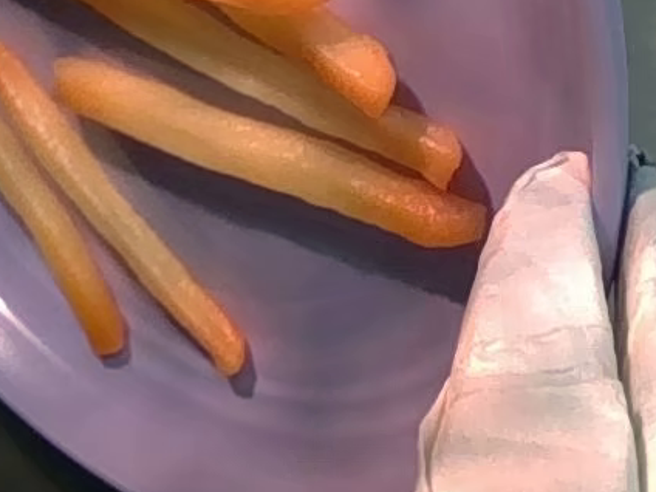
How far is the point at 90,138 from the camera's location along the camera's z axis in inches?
8.20

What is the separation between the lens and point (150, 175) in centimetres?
20.8

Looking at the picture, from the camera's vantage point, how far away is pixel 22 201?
21.0 centimetres

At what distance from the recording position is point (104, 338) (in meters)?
0.216

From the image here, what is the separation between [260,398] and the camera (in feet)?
0.670

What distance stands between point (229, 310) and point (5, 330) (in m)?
0.052

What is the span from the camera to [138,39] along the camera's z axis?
0.191 meters

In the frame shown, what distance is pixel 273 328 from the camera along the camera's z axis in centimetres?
20.2

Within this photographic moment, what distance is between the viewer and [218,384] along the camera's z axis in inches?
8.26

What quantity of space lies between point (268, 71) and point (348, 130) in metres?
0.017

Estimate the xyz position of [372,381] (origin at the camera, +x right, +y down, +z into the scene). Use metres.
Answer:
(0.009, 0.025, 0.186)

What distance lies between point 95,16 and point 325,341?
74 millimetres

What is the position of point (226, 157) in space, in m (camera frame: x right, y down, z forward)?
(-0.017, -0.015, 0.178)

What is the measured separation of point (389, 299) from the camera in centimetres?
18.2

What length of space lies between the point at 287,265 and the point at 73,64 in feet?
0.180

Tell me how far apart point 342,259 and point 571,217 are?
0.273ft

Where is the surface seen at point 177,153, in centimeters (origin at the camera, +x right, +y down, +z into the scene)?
(-2.6, -1.6, 18.6)
